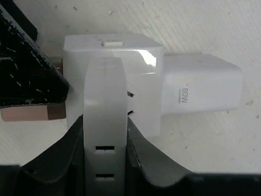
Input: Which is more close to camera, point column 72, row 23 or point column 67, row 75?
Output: point column 67, row 75
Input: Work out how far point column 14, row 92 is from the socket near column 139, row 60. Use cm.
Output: 6.9
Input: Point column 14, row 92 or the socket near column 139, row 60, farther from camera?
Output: socket near column 139, row 60
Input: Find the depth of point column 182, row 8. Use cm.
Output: 21.6
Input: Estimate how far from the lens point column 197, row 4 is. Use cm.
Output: 21.7
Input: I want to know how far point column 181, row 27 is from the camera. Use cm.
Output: 22.0
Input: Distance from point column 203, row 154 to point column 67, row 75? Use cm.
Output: 15.8
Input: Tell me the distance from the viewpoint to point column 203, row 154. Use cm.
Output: 24.8
